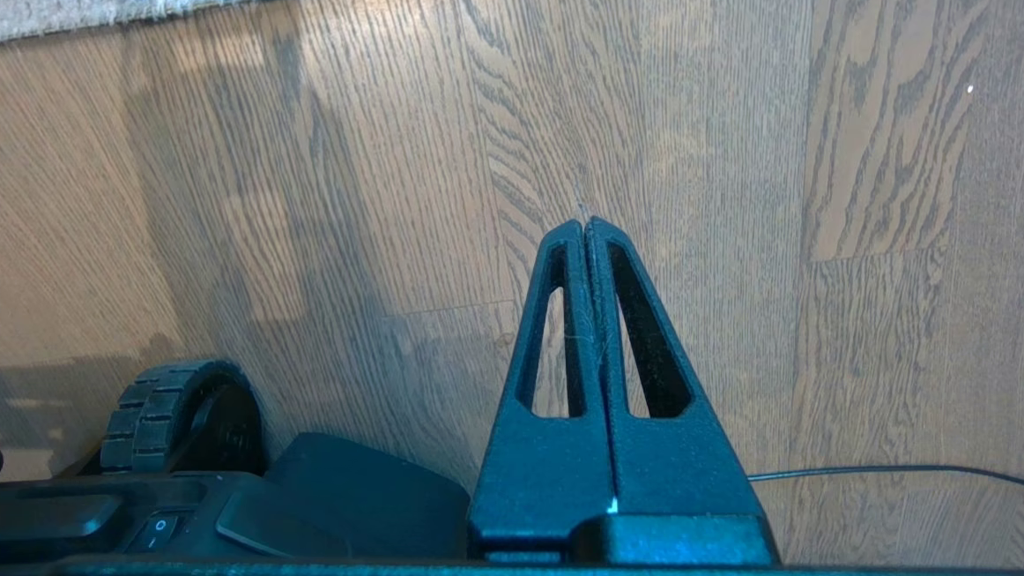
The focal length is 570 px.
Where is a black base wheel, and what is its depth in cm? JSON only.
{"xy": [186, 402], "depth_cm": 45.3}
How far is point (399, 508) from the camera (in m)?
0.477
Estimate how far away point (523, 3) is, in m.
0.405
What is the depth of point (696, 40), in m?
0.413
